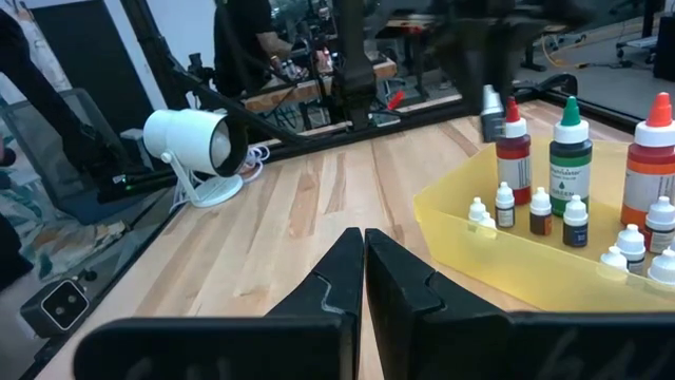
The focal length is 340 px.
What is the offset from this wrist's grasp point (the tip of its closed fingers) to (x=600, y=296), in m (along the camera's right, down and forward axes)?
(0.158, 0.050, 0.107)

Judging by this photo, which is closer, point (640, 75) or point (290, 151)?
point (290, 151)

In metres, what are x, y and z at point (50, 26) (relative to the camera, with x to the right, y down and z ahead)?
(-2.086, -1.179, 2.482)

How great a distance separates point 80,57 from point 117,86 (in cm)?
29.8

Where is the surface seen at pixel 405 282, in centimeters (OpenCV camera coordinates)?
(1.4, 1.9, 7.0)

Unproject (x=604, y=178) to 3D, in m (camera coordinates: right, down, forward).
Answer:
(0.276, -0.010, 0.348)

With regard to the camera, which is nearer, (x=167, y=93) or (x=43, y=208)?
(x=167, y=93)

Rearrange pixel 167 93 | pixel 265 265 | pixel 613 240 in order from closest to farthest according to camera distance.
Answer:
1. pixel 613 240
2. pixel 265 265
3. pixel 167 93

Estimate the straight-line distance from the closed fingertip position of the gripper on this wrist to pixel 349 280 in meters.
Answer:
0.039

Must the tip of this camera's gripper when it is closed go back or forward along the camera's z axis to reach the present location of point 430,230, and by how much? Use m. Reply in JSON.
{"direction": "forward", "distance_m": 0.212}

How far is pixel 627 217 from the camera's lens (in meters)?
0.311

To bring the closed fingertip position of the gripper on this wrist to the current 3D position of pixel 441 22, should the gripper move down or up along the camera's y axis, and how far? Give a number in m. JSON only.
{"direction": "up", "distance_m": 0.152}

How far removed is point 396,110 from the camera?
2.564ft

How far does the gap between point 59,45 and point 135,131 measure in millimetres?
1130

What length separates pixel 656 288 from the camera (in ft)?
0.619

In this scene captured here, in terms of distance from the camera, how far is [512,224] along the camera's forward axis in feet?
1.175

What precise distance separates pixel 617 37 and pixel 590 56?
76.2 centimetres

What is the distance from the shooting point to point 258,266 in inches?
16.30

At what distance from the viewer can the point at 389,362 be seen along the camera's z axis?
0.259 feet

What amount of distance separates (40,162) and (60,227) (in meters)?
0.715

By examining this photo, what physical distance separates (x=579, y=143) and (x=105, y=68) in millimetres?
3233

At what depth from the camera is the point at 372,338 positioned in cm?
28.1

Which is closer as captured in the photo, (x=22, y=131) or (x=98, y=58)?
(x=22, y=131)

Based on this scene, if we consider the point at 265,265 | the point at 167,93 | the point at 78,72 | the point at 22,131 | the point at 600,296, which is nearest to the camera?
the point at 600,296

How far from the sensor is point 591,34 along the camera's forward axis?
458.1 centimetres

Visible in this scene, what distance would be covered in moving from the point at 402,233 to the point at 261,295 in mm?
172

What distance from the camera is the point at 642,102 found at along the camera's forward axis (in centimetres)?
251.3
